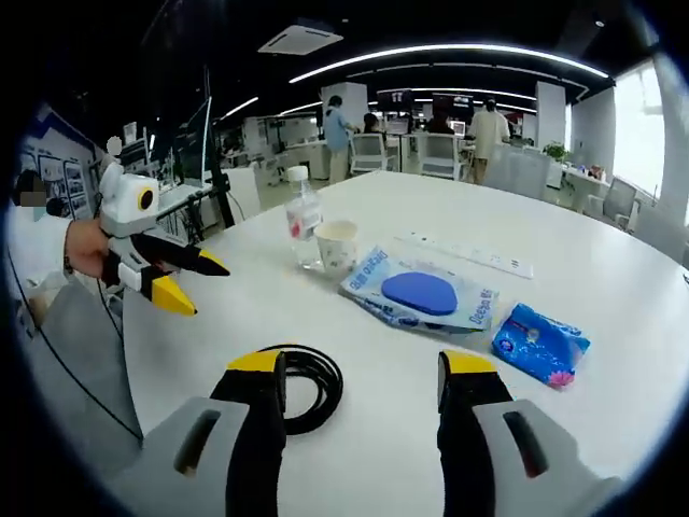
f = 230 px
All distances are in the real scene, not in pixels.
From pixel (350,137), how far is pixel (281,254)? Roughly is fine.
approx. 2815 mm
Would you say pixel (281,254) or pixel (306,251) is farther from the camera?
pixel (281,254)
Taking depth into account, what's the distance between pixel (333,308) and pixel (470,348)? Roughly is fine.
approx. 192 mm
How far is pixel (350,137) from me, looking through this camera? Roughly is fine.
approx. 2807 mm
Which is further off, pixel (448,214) or pixel (333,308)?
pixel (448,214)
How much distance separates the camera from pixel (470,348)? Roughly is fine.
approx. 228 mm
